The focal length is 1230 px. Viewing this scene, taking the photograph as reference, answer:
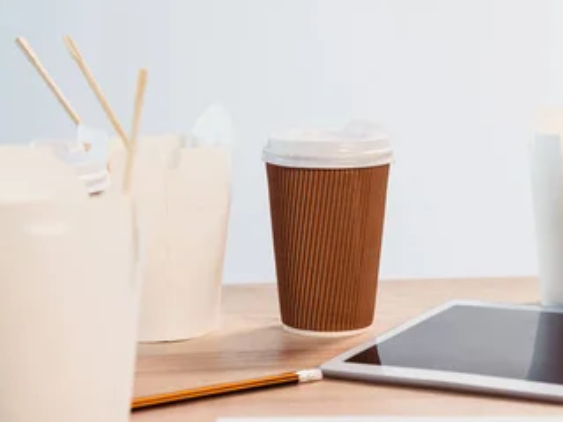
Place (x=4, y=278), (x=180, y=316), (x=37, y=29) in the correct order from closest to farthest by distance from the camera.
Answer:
(x=4, y=278), (x=180, y=316), (x=37, y=29)

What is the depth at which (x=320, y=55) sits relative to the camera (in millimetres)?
3202

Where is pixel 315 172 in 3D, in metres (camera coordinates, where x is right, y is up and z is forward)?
(0.03, 0.03, 1.08)

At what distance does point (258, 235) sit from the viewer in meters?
3.30

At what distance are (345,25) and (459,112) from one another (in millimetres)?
375

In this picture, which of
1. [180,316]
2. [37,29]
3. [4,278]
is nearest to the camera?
[4,278]

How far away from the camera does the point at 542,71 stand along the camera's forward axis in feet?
10.5

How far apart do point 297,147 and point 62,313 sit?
40cm

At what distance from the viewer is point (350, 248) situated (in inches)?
43.2

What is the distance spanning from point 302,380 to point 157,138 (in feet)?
0.98

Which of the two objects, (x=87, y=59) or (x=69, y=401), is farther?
(x=87, y=59)

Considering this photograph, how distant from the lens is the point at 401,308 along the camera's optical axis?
1.18m

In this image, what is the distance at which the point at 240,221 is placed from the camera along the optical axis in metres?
3.26

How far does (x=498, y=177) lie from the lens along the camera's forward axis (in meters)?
3.26

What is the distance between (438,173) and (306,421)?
2456 mm

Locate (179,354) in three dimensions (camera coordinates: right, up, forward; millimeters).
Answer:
(-85, -119, 1028)

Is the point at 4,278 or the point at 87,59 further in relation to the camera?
the point at 87,59

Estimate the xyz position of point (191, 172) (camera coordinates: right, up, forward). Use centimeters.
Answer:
(-8, 3, 105)

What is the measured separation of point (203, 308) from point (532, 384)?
0.32 m

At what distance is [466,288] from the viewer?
1.25m

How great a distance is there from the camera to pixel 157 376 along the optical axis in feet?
3.14

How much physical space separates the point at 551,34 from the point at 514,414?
2.49 metres

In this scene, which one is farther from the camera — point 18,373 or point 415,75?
point 415,75
